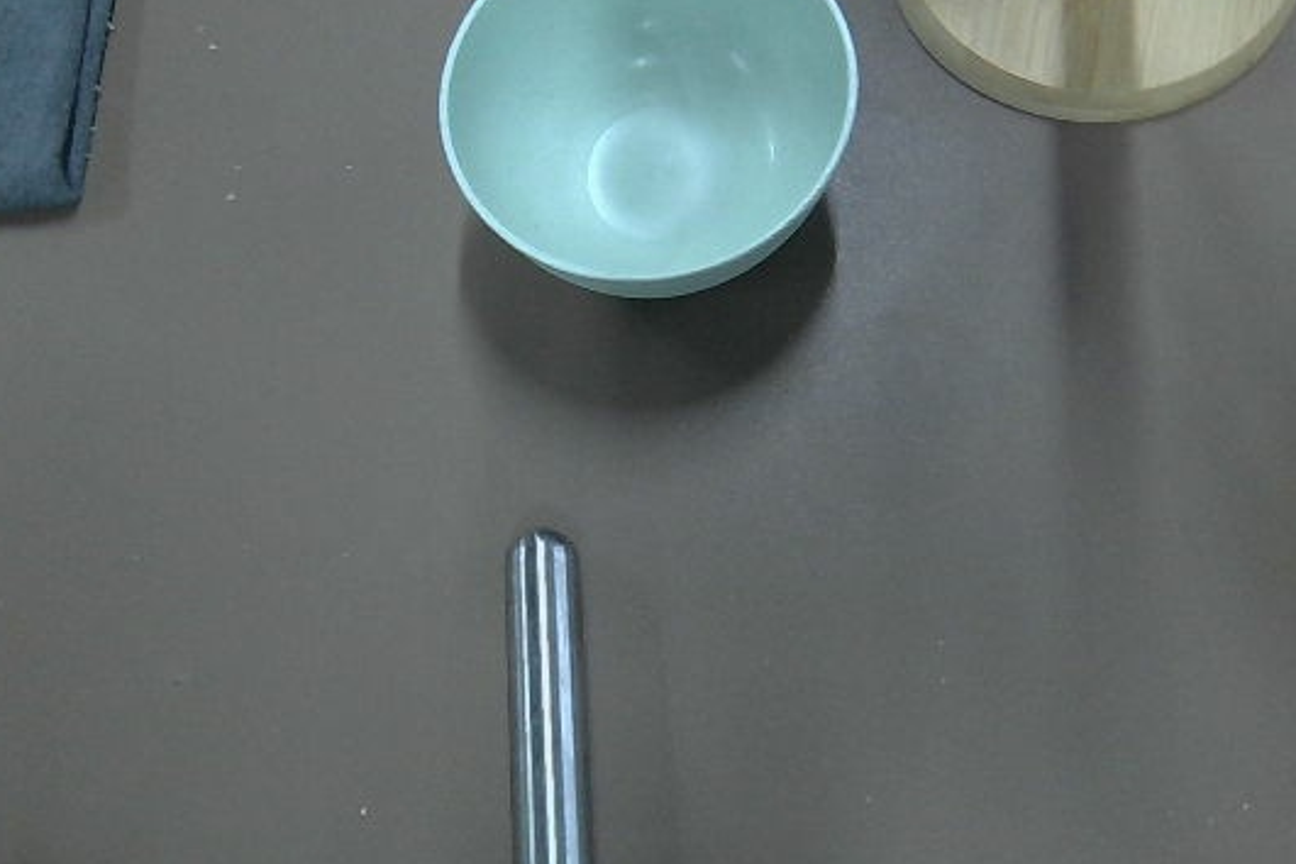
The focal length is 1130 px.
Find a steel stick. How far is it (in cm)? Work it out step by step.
Position in the image: (552, 799)
Opposite edges: (511, 798), (589, 796)
Size in pixels = sqrt((589 - 511)**2 + (798 - 796)**2) = 78 px
Real size ~ 2.4 cm
Depth = focal length * real size / size in pixels = 1130 * 2.4 / 78 = 34.8 cm
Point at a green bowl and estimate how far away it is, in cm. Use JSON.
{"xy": [650, 98], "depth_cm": 41.1}
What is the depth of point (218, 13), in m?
0.451
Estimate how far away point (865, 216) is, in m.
0.402
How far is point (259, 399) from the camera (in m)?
0.407
